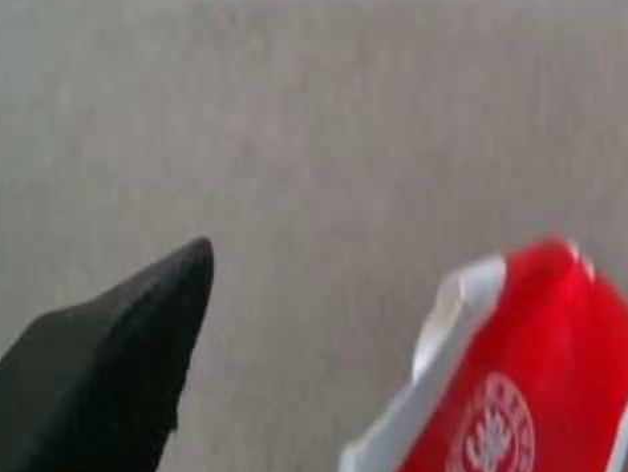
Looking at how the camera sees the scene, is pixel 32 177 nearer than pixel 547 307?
No

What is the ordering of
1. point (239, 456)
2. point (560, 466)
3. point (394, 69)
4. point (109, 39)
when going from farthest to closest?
1. point (109, 39)
2. point (394, 69)
3. point (239, 456)
4. point (560, 466)

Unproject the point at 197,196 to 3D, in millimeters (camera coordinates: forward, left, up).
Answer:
(339, 56, 15)

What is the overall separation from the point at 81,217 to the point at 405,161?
0.546 feet

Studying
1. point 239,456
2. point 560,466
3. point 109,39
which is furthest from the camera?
point 109,39

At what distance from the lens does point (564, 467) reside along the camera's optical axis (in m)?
0.230

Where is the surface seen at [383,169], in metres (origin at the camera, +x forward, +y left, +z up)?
(0.311, -0.034, 0.024)

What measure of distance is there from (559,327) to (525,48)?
12.0 centimetres

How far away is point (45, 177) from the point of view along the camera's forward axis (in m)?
0.375

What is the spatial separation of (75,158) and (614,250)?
0.914ft

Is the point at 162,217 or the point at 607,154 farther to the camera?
the point at 162,217

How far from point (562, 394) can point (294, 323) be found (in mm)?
117

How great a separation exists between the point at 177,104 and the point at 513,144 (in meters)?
0.181

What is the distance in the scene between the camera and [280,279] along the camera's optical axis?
0.303 metres

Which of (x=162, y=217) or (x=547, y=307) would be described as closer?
(x=547, y=307)

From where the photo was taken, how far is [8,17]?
0.444 m

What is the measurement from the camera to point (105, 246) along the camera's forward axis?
342mm

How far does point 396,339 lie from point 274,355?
0.054 m

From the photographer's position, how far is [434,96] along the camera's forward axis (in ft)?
1.050

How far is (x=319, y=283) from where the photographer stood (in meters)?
0.296

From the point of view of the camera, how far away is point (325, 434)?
0.267 m

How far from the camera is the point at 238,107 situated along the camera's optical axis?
355 mm

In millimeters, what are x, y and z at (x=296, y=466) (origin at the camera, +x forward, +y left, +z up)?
(265, 6, -69)
